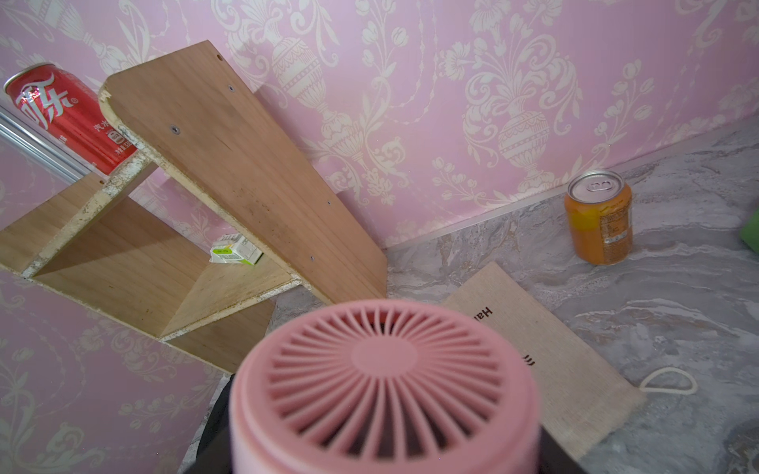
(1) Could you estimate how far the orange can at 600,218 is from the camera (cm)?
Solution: ~31.3 cm
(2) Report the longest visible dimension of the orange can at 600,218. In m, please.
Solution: ~0.119 m
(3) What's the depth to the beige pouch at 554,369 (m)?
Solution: ~0.328 m
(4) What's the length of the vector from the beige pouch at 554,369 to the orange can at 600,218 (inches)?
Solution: ~7.1 in
